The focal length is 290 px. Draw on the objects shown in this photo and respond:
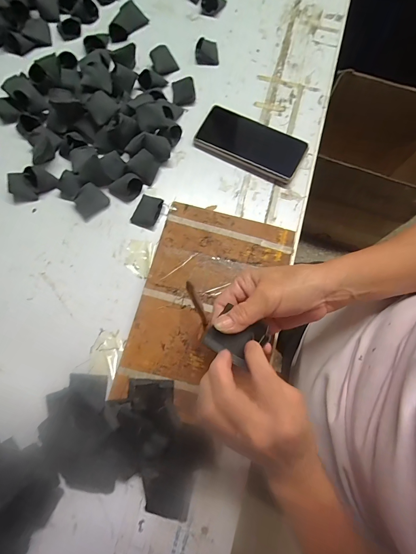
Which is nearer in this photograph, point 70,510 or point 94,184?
point 70,510

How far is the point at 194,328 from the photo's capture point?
37.4cm

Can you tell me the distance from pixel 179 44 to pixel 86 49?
0.157 m

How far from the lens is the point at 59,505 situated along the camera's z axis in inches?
13.09

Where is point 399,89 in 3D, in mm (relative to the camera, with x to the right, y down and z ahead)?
(557, -546, 855)

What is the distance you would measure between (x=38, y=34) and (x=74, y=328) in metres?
0.502

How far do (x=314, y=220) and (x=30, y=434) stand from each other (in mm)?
1056

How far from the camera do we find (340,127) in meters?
1.043

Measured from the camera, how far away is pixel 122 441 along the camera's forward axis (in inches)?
12.76

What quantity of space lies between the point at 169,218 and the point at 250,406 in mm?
275

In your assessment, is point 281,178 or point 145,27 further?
point 145,27

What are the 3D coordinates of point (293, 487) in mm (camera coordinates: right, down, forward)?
(72, 177, 248)

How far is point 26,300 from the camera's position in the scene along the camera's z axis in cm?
39.2

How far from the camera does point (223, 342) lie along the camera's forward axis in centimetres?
26.7

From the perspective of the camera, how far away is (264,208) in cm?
42.9

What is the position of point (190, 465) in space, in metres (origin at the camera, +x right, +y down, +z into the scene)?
(-0.020, 0.216, 0.338)

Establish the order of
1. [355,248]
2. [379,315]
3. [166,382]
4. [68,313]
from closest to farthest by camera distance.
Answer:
[379,315], [166,382], [68,313], [355,248]

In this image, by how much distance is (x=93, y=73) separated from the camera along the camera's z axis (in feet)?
1.389

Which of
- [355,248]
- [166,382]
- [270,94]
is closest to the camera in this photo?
[166,382]

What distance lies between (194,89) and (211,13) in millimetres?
175

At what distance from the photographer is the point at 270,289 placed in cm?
26.2

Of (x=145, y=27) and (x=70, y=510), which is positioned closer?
(x=70, y=510)

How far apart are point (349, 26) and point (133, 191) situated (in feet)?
2.932
